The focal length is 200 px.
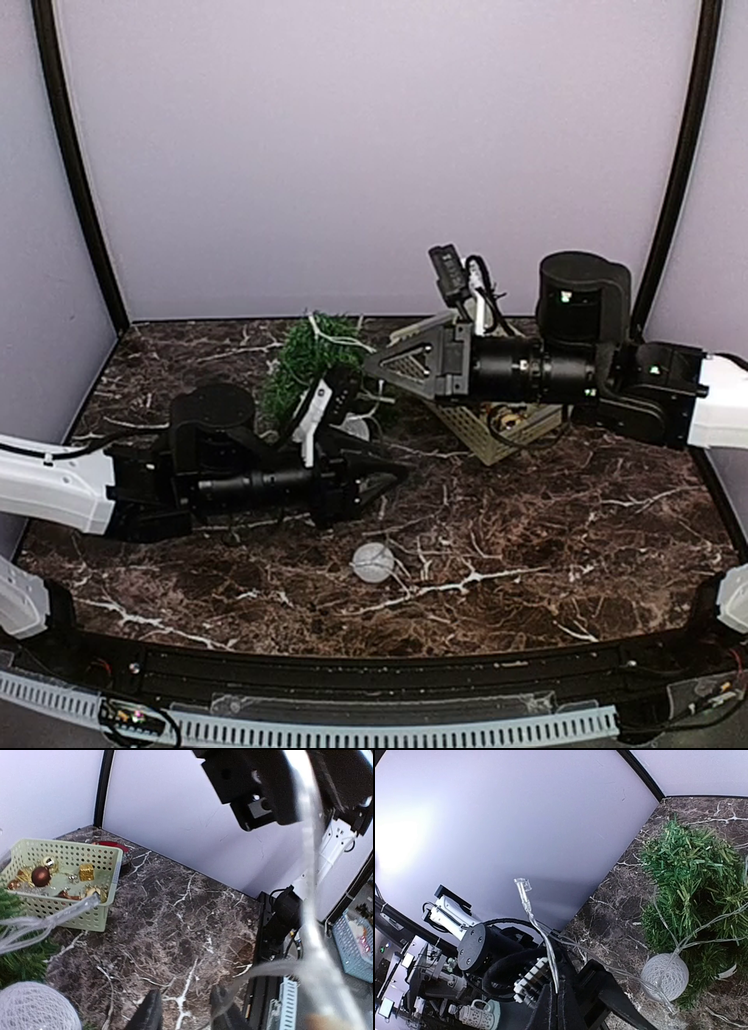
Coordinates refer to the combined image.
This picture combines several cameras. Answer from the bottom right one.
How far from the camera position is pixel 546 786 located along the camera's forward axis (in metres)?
0.609

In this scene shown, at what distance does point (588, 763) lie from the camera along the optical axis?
0.617m

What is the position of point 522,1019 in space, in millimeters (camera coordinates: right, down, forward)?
(-117, 452, 595)

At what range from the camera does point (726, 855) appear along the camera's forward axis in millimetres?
129

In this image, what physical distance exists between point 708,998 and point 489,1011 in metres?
0.802

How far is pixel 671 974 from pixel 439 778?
74.2 centimetres

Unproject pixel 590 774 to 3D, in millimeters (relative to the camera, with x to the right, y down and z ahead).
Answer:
(126, -420, 632)

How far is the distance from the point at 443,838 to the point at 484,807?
0.558ft

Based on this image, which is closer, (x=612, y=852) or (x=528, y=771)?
(x=528, y=771)

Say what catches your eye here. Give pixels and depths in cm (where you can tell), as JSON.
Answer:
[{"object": "white woven ball", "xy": [665, 977], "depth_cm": 15.4}, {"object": "clear light string", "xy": [527, 903]}]

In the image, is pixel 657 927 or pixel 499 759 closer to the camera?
pixel 657 927

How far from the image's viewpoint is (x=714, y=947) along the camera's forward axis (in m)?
0.142

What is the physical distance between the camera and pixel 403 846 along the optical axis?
1.742 ft

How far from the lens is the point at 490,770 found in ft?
1.782

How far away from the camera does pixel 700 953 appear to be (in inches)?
6.02

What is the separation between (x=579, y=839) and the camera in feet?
2.296

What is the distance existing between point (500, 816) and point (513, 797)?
75 mm

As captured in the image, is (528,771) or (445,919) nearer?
(445,919)
